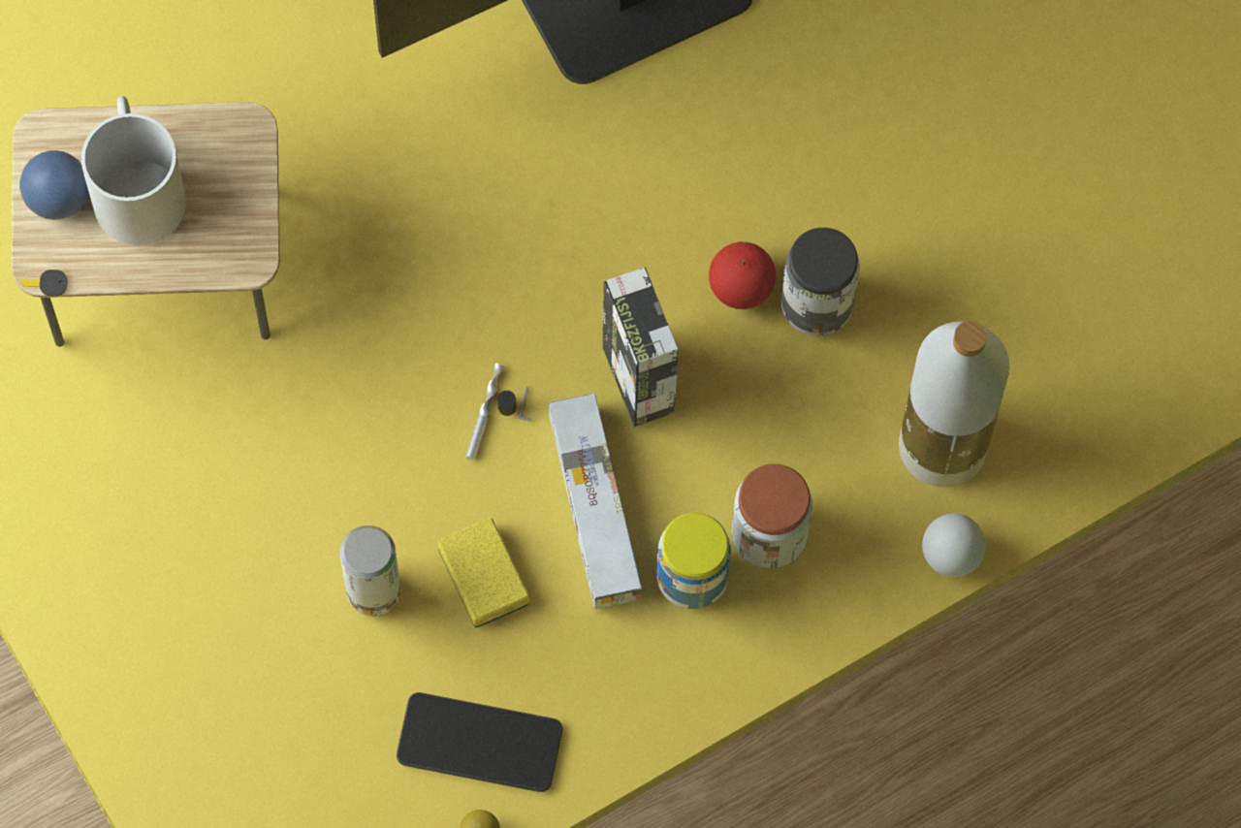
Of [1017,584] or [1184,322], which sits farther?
[1017,584]

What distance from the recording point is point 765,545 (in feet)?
13.580

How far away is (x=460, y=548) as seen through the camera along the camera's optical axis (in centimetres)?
418.6

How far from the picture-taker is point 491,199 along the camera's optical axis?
14.235 ft

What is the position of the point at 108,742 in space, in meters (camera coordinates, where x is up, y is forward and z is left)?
(-0.318, 4.146, 0.496)

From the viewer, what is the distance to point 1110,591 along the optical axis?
16.712 ft

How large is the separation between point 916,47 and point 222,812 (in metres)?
1.060

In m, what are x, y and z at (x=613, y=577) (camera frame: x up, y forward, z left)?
(-0.159, 4.167, 0.007)

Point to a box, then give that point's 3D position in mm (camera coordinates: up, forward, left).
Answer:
(639, 346), at (64, 4091, -18)

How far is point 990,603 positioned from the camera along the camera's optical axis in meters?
5.088

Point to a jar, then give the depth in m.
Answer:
(772, 516), 4.109 m

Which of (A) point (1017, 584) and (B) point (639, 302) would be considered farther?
(A) point (1017, 584)

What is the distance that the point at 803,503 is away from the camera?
13.496 feet

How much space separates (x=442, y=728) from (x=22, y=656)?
0.417 metres

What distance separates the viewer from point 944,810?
5.003m

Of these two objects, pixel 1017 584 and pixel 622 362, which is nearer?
pixel 622 362

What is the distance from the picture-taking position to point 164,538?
13.830ft

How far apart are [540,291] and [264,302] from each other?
0.951 feet

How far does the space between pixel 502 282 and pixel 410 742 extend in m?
0.487
